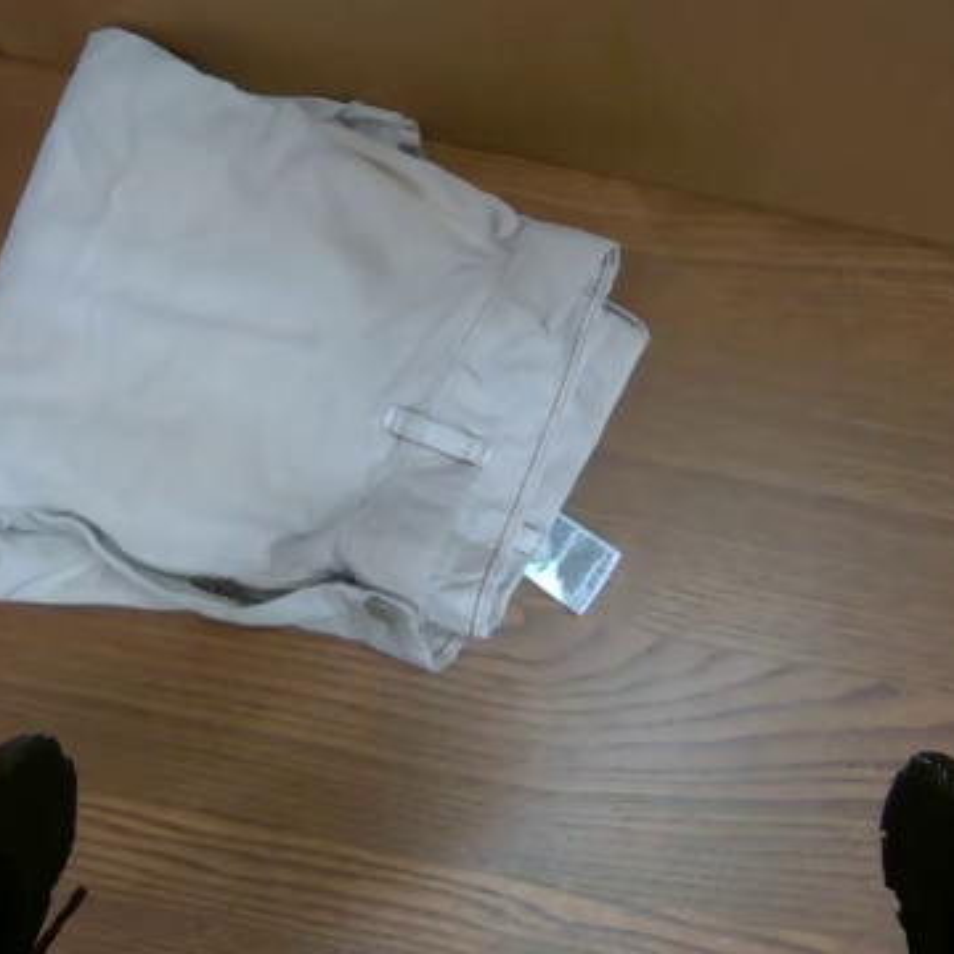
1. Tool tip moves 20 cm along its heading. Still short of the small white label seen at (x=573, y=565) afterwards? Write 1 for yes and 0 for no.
1
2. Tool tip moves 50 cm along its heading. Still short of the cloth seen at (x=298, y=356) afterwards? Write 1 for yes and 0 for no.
0
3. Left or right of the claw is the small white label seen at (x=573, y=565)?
Right
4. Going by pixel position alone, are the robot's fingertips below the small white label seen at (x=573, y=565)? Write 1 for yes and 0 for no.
1
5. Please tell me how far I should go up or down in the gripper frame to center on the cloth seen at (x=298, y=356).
5.4 cm down
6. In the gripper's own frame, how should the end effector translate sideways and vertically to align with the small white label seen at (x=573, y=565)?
4.4 cm right, 15.4 cm down
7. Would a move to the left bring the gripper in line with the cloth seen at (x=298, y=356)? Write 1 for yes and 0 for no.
1
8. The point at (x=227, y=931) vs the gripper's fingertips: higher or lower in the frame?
Lower
